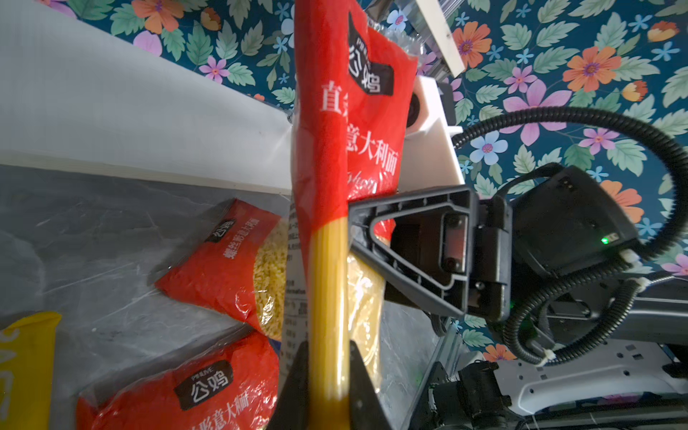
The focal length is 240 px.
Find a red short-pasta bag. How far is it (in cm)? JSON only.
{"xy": [230, 280], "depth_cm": 26.7}
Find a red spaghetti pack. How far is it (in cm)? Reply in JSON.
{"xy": [218, 393], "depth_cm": 21.6}
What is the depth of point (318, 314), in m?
0.067
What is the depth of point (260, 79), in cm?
60.4
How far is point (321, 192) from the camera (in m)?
0.074
